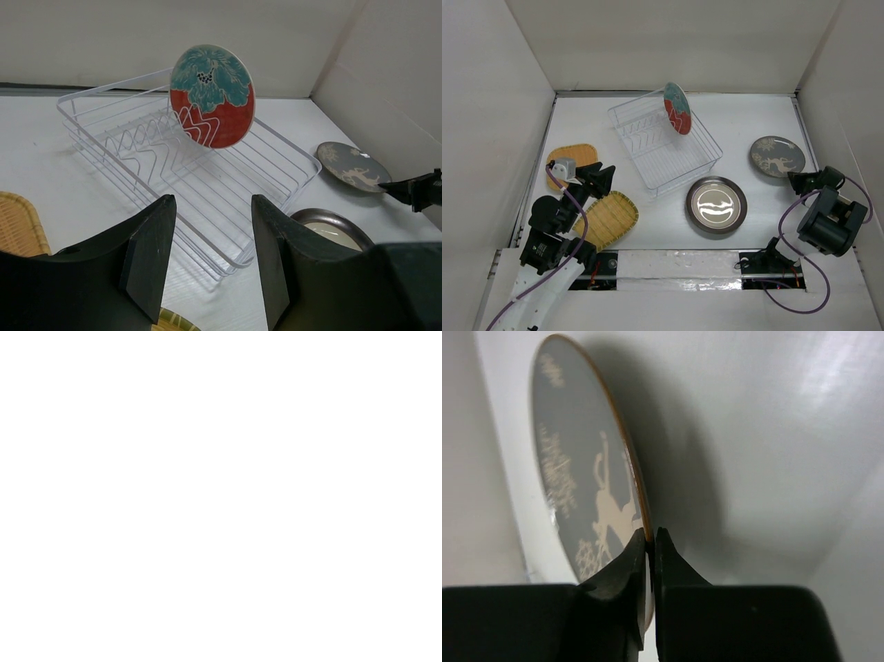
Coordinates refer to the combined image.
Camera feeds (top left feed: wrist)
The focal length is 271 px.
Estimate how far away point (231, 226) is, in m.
0.512
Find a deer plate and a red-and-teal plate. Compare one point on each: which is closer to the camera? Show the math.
Deer plate: pixel (353, 167), depth ≈ 75.8 cm
Red-and-teal plate: pixel (211, 96), depth ≈ 55.1 cm
Comparison: 55.1 < 75.8
Answer: red-and-teal plate
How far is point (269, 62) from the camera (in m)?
0.857
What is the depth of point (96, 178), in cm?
49.3
